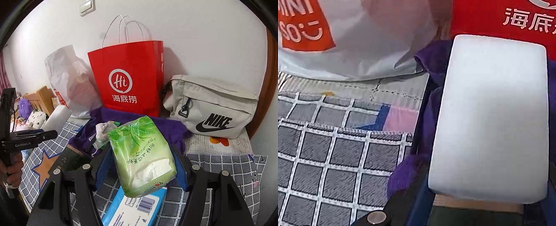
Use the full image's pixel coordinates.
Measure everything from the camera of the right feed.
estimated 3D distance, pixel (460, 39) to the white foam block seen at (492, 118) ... 5 centimeters
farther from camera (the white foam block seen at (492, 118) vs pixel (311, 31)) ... Pixel (311, 31)
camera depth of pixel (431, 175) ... 10 centimeters
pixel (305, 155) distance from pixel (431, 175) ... 24 centimeters
